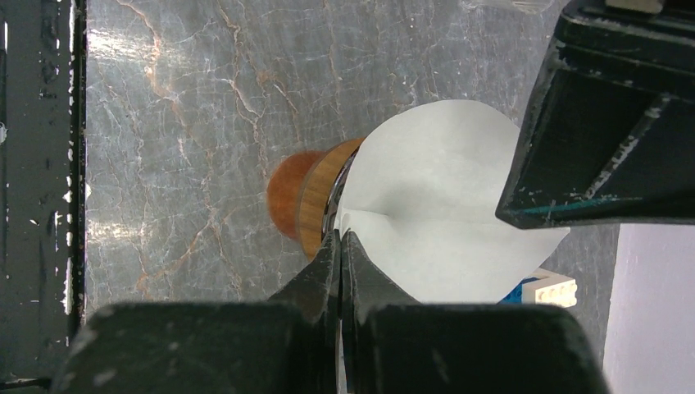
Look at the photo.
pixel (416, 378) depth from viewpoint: 0.030 meters
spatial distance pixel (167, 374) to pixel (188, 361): 0.002 meters
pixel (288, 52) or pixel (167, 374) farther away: pixel (288, 52)
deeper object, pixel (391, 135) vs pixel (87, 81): pixel (87, 81)
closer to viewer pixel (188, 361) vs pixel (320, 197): pixel (188, 361)
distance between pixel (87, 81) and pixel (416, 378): 0.339 meters
